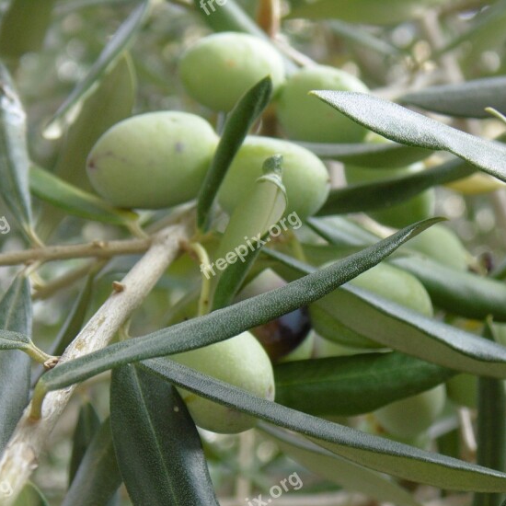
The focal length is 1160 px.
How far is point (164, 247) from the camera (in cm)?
21.1
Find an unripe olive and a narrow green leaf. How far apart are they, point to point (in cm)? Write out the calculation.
Unripe olive: pixel (153, 160), depth ≈ 21.5 cm
Narrow green leaf: pixel (349, 439), depth ≈ 16.3 cm
Difference in the image plane ≈ 5.5 cm
Depth difference = 21.5 − 16.3 = 5.2 cm
Distance = √(difference in the image plane² + depth difference²) = √(5.5² + 5.2²) = 7.6 cm
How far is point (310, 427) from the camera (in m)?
0.162
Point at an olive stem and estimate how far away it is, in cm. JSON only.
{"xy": [83, 345], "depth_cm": 17.2}
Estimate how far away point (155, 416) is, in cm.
18.1
